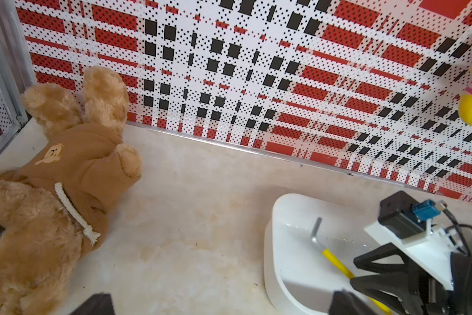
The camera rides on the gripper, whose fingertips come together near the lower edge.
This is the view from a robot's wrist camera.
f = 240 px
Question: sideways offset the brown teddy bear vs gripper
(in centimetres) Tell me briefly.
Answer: Just about 18.2 cm to the left.

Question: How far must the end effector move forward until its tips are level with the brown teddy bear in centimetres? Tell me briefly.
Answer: 12.5 cm more.

